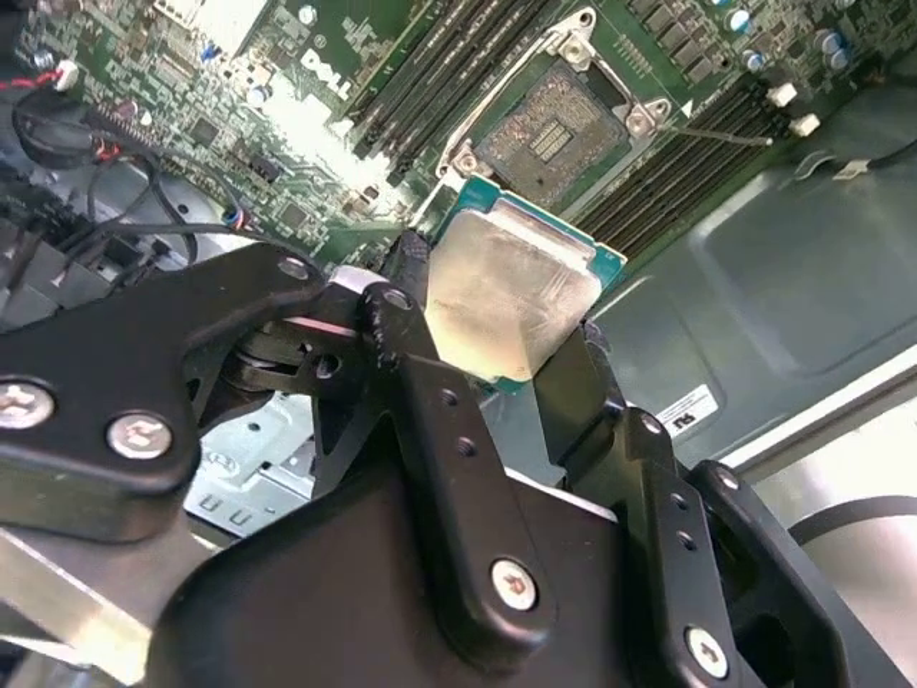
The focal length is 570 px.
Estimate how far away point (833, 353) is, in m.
0.20
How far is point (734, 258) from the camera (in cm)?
27.4
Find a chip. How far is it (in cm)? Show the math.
Position in the image: (562, 129)
Edges: (518, 106), (582, 171)
Apparent size = √((582 - 518)² + (171 - 106)²) = 91 px
Physical size ≈ 4.6 cm
Distance from the camera = focal length × physical size / apparent size = 570 × 4.6 / 91 = 28.8 cm
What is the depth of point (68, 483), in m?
0.05
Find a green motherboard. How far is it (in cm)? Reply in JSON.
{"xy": [348, 115], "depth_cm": 27.2}
